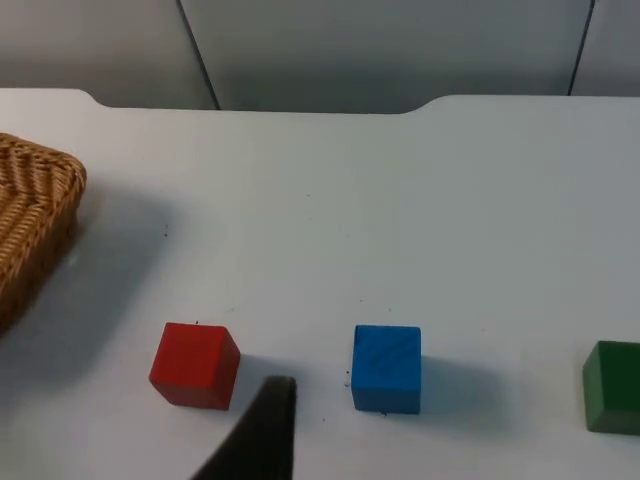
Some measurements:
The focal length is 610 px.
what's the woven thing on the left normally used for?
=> it's normally used for holding or carrying things.
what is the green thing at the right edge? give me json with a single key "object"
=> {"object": "cube"}
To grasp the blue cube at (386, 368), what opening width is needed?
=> 1.9 inches
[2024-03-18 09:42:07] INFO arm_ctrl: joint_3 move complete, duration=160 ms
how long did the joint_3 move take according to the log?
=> 160 ms
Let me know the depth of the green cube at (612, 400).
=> 15.9 inches
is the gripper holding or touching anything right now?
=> no, nothing
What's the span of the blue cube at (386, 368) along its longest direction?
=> 2.7 inches
